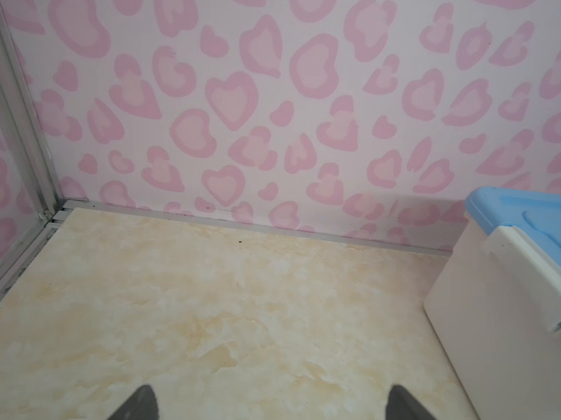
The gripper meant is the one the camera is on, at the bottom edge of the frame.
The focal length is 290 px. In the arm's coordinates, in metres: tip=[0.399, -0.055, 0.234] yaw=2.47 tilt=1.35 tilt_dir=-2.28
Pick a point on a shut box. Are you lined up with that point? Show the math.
Shut box: at (491, 318)
Where the gripper would land if lowered vertically: below the image
Error right in the image ≈ 0.271 m
Error up in the image ≈ 0.145 m
Image right, in the arm's axes = (cos(yaw), sin(yaw)) = (cos(2.47), sin(2.47)) = (-0.783, 0.622)
Image up, in the arm's axes = (-sin(yaw), cos(yaw)) = (-0.622, -0.783)
Move = error right * image right + error up * image up = 0.271 * (-0.783, 0.622) + 0.145 * (-0.622, -0.783) = (-0.302, 0.055) m
Target = tip + move = (0.399, -0.055) + (-0.302, 0.055) = (0.097, 0.000) m
Length of the move = sqrt((-0.302)^2 + 0.055^2) = 0.307 m
Lined up (within 0.02 m)? 0.307 >= 0.02, so no
